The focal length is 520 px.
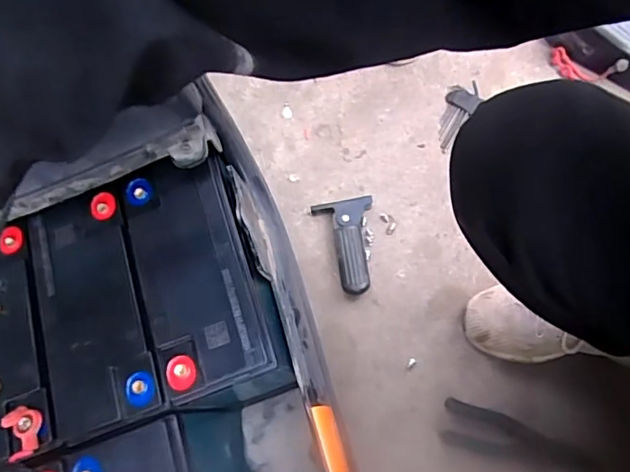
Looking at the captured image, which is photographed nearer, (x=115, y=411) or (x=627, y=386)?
(x=115, y=411)

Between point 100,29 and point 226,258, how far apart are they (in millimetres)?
235

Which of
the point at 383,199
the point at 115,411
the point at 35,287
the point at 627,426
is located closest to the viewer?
the point at 115,411

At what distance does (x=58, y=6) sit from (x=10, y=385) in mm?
310

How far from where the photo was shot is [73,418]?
361 mm

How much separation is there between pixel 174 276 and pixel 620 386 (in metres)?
0.546

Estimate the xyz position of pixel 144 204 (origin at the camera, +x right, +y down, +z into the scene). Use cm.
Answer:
(-12.9, -2.4, 40.5)

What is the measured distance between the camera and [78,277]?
384 millimetres

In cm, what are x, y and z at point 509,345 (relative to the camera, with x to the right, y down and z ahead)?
(24.2, 13.6, 63.3)

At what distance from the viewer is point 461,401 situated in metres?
0.642

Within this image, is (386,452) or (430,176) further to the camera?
(430,176)

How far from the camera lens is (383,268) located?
71.4 cm

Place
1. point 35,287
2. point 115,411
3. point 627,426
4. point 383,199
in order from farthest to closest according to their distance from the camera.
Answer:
point 383,199, point 627,426, point 35,287, point 115,411

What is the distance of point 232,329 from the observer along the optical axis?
353 mm

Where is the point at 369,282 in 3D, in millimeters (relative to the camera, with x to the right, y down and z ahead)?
(73, 62, 688)

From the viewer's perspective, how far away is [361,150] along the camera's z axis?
2.555 feet

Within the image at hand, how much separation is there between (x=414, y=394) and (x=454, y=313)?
12.0cm

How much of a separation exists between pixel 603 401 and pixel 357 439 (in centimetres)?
30.2

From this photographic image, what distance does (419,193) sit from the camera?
2.467ft

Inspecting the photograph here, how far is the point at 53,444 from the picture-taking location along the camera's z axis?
358 mm

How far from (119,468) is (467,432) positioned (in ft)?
1.412

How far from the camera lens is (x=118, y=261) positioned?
0.387 m

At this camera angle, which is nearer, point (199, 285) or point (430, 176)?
point (199, 285)
